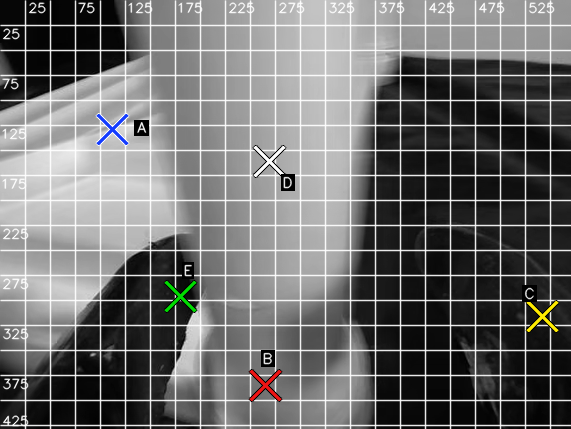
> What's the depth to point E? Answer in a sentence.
The camera is 8.0 cm from point E.
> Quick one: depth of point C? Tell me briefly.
Depth: 6.0 cm.
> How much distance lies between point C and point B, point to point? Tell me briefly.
About 5.5 cm, straight-line.
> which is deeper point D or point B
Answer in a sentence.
Point B is further.
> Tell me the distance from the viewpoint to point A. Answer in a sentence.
I'd estimate 28.2 cm.
